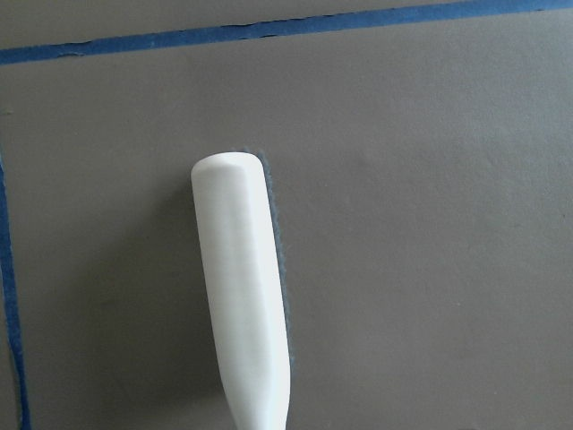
Query: Where along the depth axis is pixel (x=389, y=250), counting from the camera, in cm?
Result: Close to 27.5 cm.
Query: Where along the depth axis is pixel (x=278, y=358), counting from the camera, in cm?
Result: Close to 23.0 cm.
Query: Where along the depth axis is pixel (x=250, y=65), counting from the camera, in cm?
Result: Close to 27.2 cm.
